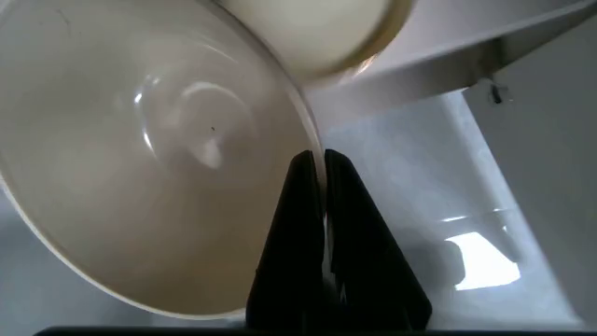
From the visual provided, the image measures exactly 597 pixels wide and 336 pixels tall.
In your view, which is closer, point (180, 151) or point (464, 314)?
point (180, 151)

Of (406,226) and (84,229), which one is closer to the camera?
(84,229)

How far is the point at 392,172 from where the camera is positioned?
2.230 ft

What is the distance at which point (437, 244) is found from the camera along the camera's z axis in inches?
26.55

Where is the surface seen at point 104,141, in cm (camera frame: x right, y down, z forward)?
(-11.0, -1.5, 17.5)

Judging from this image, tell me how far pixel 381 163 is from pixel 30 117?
622 mm

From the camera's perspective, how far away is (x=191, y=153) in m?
0.181

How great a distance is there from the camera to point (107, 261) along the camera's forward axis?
161 mm

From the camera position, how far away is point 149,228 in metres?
0.173

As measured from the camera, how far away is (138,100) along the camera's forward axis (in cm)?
17.3

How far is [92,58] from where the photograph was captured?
152 mm

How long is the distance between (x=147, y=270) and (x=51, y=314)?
0.743 meters

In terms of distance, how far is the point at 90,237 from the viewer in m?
0.164

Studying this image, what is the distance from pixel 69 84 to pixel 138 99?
0.106ft

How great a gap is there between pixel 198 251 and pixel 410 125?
59.9 cm

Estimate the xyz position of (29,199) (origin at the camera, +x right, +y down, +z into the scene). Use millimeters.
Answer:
(-135, 16, 154)

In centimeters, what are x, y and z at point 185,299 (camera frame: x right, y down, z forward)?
(-5.5, 6.5, 15.0)

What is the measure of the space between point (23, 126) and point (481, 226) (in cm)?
74.9

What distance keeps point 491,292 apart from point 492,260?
0.075 metres

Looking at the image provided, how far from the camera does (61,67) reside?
0.149 m
